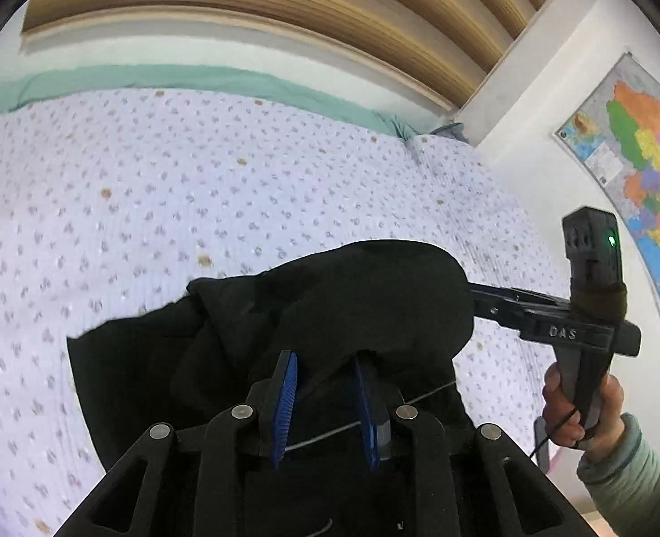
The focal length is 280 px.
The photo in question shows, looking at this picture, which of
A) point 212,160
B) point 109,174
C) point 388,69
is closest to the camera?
point 109,174

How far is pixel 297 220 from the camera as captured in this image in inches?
17.35

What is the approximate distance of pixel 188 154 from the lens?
0.40 meters

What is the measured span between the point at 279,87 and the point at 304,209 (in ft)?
1.30

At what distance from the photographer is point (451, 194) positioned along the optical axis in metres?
0.74

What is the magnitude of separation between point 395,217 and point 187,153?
43.5 centimetres

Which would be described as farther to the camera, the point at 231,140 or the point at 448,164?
the point at 448,164

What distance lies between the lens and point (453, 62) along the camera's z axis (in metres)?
0.63

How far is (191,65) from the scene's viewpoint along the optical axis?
1.549 feet

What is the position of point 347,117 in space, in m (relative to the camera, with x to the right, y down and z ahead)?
(0.049, -0.425, 0.696)

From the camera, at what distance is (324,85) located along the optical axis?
65.7cm

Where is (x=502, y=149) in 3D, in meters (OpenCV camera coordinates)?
(0.660, -0.465, 0.841)

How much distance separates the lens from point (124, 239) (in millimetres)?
281

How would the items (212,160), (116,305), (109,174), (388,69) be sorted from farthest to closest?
(388,69)
(212,160)
(109,174)
(116,305)

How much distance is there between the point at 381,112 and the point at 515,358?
805 mm

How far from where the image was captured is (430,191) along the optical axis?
740 mm

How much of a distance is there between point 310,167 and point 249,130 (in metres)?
0.15

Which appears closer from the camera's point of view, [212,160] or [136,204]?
[136,204]

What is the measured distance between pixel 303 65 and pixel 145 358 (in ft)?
2.38

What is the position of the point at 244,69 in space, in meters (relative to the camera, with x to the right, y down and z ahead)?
(-0.210, -0.502, 0.543)

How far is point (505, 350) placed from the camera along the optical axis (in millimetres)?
503

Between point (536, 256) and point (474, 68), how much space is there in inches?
25.58

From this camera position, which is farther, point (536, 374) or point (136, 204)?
point (536, 374)
